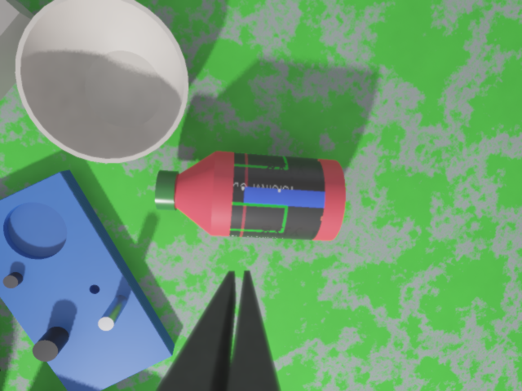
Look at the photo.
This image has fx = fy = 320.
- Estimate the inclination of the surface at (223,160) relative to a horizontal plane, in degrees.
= 59
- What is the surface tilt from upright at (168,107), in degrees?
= 41
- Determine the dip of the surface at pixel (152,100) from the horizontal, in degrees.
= 6
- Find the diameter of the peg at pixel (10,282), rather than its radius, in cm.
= 1
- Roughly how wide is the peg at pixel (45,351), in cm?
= 2
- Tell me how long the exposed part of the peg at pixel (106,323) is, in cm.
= 3
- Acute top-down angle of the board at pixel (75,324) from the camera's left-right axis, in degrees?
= 65
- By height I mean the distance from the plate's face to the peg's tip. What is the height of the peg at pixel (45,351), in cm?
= 2
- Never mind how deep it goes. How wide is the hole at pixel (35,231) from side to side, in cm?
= 5
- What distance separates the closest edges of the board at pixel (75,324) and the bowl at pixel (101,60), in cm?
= 3
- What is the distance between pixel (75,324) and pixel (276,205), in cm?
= 20
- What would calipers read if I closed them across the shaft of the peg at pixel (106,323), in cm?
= 1
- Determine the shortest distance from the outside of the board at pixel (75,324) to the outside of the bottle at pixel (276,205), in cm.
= 6
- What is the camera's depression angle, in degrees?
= 78
